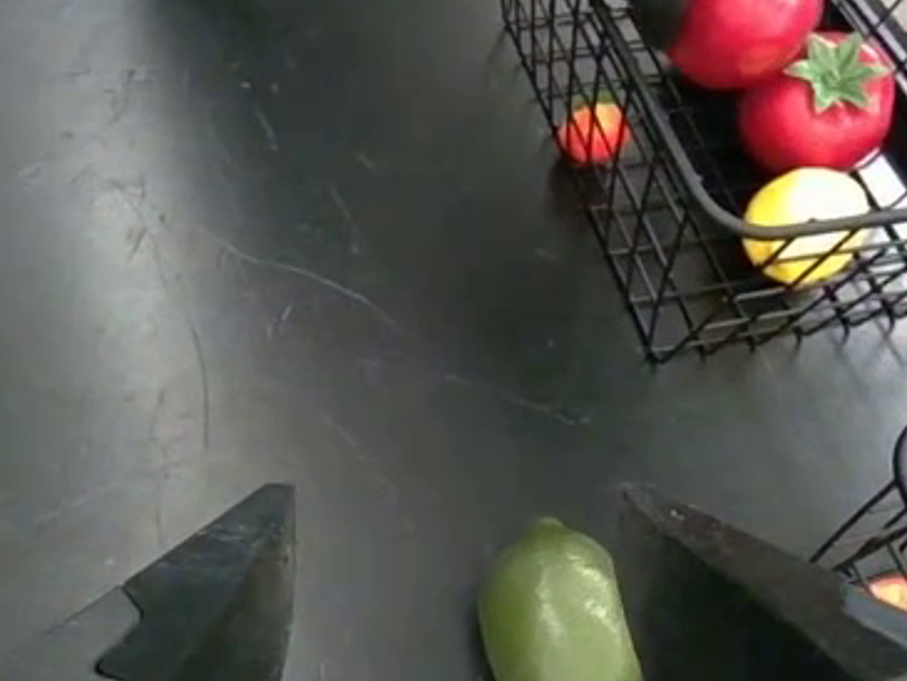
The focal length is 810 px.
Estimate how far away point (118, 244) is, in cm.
38.4
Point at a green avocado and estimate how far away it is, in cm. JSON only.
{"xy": [555, 630], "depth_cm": 27.0}
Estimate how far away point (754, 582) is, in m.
0.075
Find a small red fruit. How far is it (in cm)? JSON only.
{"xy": [595, 130], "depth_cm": 40.1}
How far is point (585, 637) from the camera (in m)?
0.268
